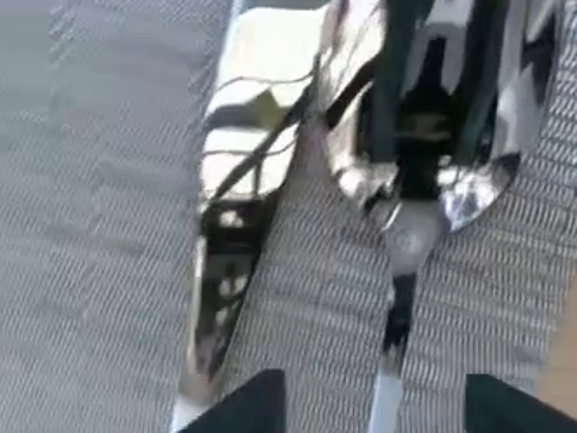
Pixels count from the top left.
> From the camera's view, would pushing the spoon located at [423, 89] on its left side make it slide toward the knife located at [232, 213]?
No
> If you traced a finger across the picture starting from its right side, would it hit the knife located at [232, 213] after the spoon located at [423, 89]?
Yes
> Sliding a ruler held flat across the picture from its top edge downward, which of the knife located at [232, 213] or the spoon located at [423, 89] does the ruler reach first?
The spoon
